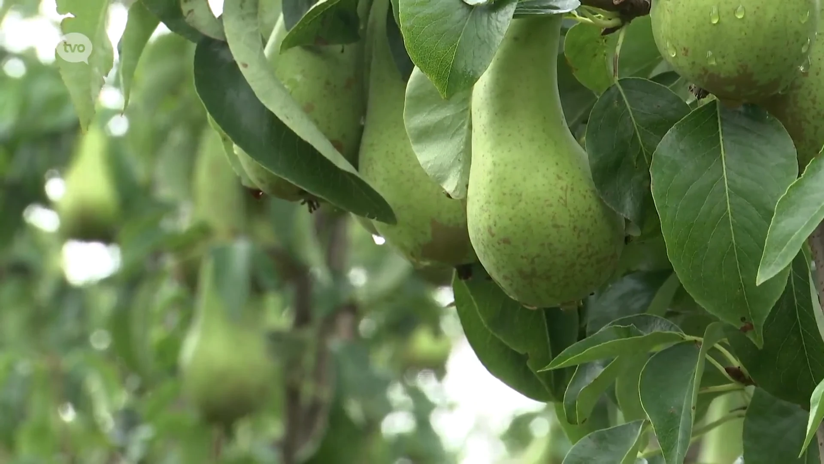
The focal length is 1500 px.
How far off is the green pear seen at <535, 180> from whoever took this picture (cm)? Approximately 60.4 centimeters
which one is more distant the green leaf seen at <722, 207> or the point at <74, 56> The point at <74, 56>
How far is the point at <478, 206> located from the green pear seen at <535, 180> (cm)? Approximately 2.6 centimeters
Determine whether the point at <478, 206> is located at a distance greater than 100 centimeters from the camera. No
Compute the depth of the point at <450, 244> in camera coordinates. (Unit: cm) Approximately 66.3 centimeters
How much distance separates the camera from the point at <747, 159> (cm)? Approximately 58.6 centimeters
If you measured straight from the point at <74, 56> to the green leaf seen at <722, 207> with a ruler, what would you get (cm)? Approximately 31.4 centimeters
